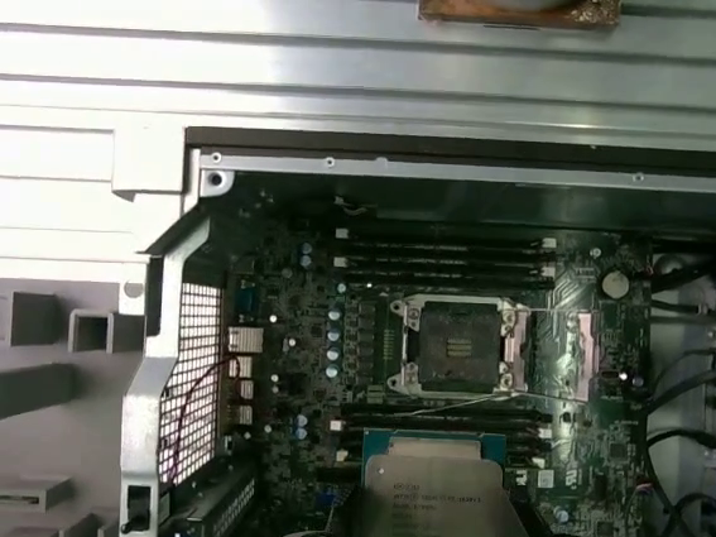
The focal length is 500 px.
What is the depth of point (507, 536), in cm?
14.2
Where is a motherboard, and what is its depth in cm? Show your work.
Pixel: (392, 325)
Opposite edges: (231, 368), (644, 386)
Span in the image = √((644 - 231)² + (386 - 368)²) = 413 px
True span ≈ 29.8 cm
Distance from the camera = focal length × true span / span in the image = 500 × 29.8 / 413 = 36.1 cm
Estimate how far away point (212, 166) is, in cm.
21.9
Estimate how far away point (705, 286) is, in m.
0.39
